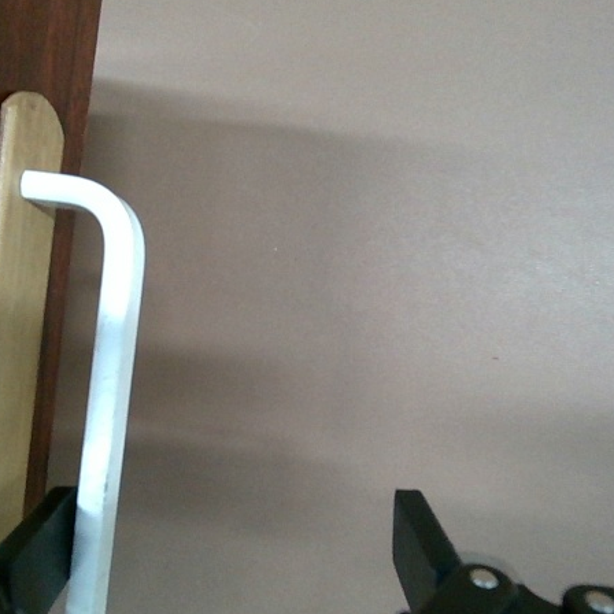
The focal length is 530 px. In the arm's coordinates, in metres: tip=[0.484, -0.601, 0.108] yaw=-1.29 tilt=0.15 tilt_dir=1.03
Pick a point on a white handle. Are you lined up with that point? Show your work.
White handle: at (65, 191)
Going straight down, the gripper lands at: (275, 438)
Error right in the image ≈ -0.037 m
Error up in the image ≈ 0.094 m
Image right, in the arm's axes = (cos(yaw), sin(yaw)) = (cos(-1.29), sin(-1.29)) = (0.277, -0.961)
Image up, in the arm's axes = (-sin(yaw), cos(yaw)) = (0.961, 0.277)
Move = error right × image right + error up × image up = -0.037 × (0.277, -0.961) + 0.094 × (0.961, 0.277) = (0.080, 0.062) m
Goal = tip + move = (0.484, -0.601) + (0.080, 0.062) = (0.564, -0.539) m
Length of the move = √(0.080² + 0.062²) = 0.101 m
Lined up (within 0.02 m)? 0.101 ≥ 0.02, so no
